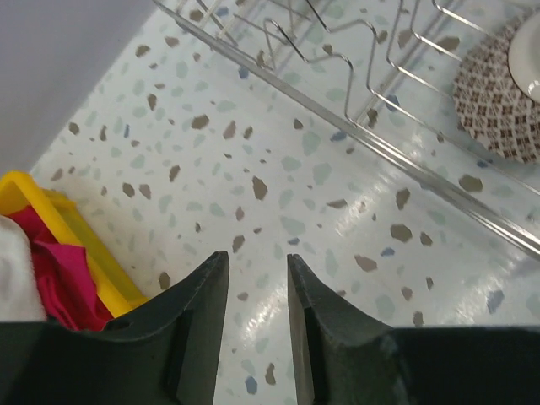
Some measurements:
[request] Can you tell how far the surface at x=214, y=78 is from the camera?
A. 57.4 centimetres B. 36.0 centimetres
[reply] B.
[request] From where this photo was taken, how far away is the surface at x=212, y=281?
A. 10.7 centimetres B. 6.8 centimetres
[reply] A.
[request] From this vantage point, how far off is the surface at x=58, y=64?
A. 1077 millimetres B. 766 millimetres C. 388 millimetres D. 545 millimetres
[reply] C.
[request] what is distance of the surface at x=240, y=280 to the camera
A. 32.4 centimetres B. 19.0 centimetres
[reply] A.
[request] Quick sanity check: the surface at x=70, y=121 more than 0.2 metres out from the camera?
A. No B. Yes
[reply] B.
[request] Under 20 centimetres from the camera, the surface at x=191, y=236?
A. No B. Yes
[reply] A.
